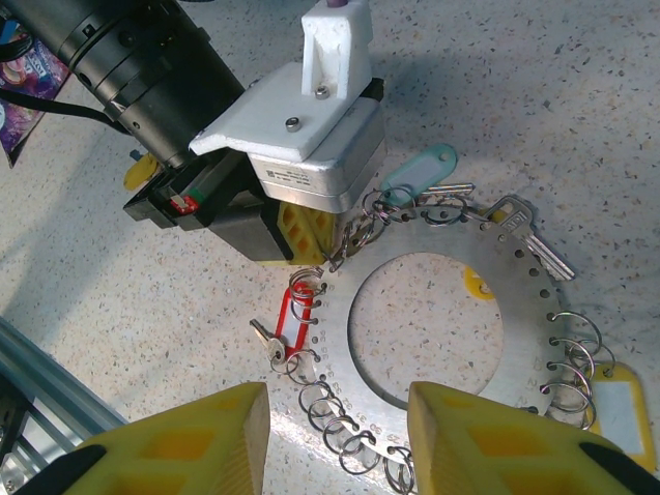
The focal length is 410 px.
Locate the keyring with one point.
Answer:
(517, 311)

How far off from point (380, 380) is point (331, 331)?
4.1 cm

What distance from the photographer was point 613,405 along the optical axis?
0.18 meters

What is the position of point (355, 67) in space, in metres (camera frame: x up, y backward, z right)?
(0.065, -0.147, 0.009)

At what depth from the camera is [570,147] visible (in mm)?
207

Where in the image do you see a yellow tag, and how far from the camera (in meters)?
(621, 404), 0.175 meters

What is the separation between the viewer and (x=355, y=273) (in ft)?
0.81

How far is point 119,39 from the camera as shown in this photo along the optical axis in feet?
0.54

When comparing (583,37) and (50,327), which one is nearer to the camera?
(583,37)

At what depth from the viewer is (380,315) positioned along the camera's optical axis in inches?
9.36

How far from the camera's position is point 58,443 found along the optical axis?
0.36 m

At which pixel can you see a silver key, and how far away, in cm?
[535,240], 20.6 cm

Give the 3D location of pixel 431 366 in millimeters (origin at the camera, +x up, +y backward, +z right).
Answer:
(-64, -218, 55)

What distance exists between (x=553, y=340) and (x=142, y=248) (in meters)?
0.32

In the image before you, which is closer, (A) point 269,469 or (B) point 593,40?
(B) point 593,40

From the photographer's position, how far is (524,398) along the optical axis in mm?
194

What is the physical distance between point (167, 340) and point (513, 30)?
31.7 centimetres

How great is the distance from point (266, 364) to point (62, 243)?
286mm

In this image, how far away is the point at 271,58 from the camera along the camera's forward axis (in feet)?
1.06

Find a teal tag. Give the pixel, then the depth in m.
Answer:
[419,170], 0.241 m

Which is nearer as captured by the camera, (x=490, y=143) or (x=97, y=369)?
(x=490, y=143)
